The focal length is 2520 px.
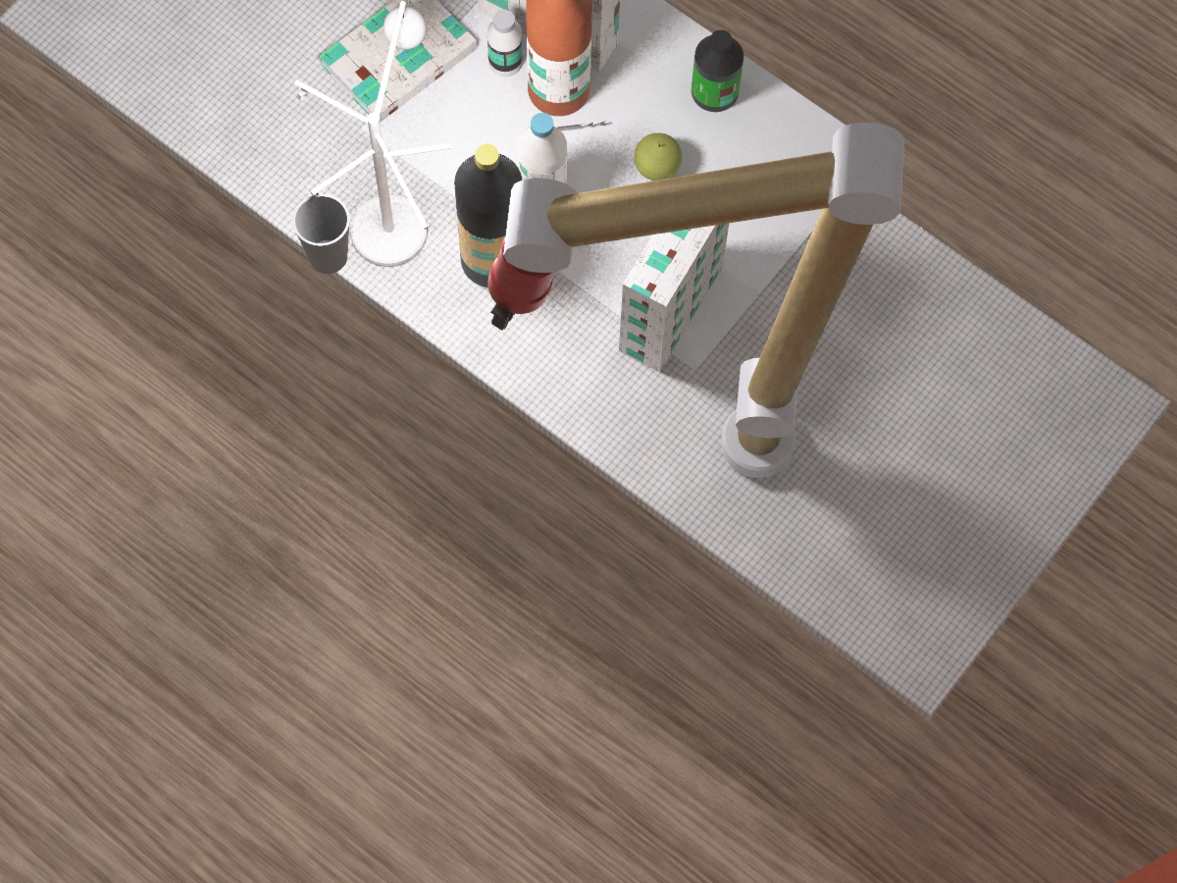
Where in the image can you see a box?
(668, 290)

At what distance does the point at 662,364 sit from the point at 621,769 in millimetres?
792

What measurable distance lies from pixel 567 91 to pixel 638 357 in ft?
1.276

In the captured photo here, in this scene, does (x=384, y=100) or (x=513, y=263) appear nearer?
(x=513, y=263)

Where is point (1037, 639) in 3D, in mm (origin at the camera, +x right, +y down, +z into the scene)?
(708, 312, 3984)

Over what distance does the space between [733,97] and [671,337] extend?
39.7cm

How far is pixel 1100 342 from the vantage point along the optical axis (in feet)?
13.664

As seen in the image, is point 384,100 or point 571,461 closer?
point 384,100

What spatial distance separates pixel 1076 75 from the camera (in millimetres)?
4341

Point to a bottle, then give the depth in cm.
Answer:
(504,44), 348.7 cm

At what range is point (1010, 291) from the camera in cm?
346.1

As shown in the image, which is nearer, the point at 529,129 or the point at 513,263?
the point at 513,263

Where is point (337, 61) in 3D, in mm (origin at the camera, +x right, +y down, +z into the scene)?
(-352, -534, 3545)

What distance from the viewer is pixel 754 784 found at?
153.36 inches

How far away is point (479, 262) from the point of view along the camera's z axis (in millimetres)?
3382

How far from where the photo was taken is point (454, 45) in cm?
355.6

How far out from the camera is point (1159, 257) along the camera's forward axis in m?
4.221

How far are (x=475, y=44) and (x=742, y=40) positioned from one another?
2.975ft

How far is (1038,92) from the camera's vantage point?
14.200ft
